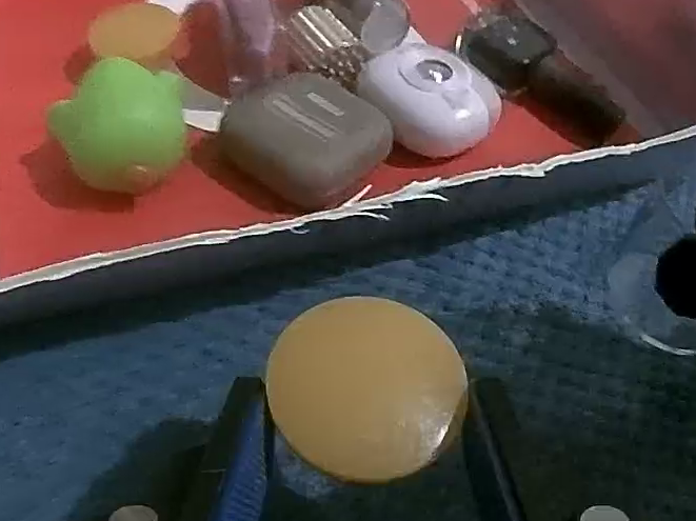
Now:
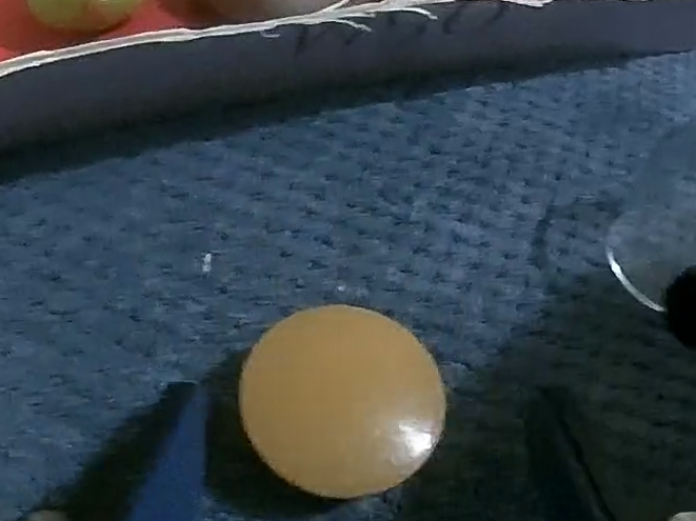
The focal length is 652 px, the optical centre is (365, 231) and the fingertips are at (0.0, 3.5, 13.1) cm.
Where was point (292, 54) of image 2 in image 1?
[317, 238]
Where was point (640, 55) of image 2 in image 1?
[639, 184]
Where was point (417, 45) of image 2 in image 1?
[429, 217]
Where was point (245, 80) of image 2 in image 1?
[273, 257]
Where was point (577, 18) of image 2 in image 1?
[578, 174]
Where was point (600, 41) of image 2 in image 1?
[601, 184]
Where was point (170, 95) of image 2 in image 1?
[208, 273]
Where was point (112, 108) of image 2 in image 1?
[157, 285]
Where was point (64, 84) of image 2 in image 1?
[116, 278]
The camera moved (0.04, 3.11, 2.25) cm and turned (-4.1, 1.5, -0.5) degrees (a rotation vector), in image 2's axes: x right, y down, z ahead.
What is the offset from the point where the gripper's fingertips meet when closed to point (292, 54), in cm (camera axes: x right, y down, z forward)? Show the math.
In image 1: (317, 238)
Lens distortion: small
Without the rotation = (317, 238) rotated by (4.1, -1.5, 0.5) degrees = (300, 191)
Shift in y = 191 - 54 = 137 px
Pixels from centre = 191 - 231 = -40 px
Depth = (focal length * move down - pixels from centre * move ahead) / shift = (652 * 3.11 - (-40) * 2.25) / 137 = (2027.72 - (-90)) / 137 = 2117.72 / 137 = 15.5 cm
Right of the camera ≈ -1.8 cm
Down from the camera ≈ -4.4 cm
From the fingertips = (right, down, depth) - fingertips = (-1.8, -4.4, 15.5) - (0.0, 3.5, 13.1) = (-1.8, -7.9, 2.4) cm
Between the fingers? no
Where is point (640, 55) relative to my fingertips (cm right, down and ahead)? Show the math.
In image 1: (639, 184)
Lens distortion: too large to triangulate
Estimated depth ≈ 22.7 cm
Right of the camera ≈ 10.5 cm
Down from the camera ≈ -6.7 cm
From the fingertips = (right, down, depth) - fingertips = (10.5, -6.7, 22.7) - (0.0, 3.5, 13.1) = (10.5, -10.2, 9.6) cm
Between the fingers? no
